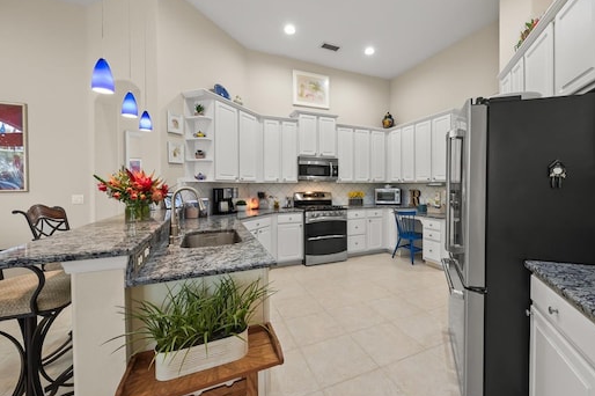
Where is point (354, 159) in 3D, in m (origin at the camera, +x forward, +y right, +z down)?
(5.00, 1.20, -0.78)

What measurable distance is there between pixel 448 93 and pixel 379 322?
13.5 ft

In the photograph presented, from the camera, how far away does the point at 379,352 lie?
201cm

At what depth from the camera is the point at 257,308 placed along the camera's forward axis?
4.73 feet

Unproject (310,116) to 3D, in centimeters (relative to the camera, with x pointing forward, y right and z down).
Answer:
(460, 30, -147)

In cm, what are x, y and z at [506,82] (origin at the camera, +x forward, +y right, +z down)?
(245, 223, -122)

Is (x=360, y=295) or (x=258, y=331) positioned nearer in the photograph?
(x=258, y=331)

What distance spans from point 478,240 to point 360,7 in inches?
138

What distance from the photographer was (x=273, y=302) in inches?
119

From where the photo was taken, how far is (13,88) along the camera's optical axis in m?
3.38

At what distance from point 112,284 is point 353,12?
4.09m

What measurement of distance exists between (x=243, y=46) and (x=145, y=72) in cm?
193

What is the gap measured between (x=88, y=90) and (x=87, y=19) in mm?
924

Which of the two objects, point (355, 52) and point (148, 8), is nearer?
point (148, 8)

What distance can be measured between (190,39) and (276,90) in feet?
5.55

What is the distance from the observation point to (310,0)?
10.9 ft

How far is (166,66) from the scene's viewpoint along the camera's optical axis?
323 cm

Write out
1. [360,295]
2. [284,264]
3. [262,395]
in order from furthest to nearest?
[284,264], [360,295], [262,395]

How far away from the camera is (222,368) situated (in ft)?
3.58

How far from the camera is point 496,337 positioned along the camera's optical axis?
1351mm

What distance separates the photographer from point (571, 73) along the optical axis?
4.58 ft

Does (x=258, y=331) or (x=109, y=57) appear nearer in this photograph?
(x=258, y=331)

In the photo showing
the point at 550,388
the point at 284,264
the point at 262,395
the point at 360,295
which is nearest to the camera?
the point at 550,388
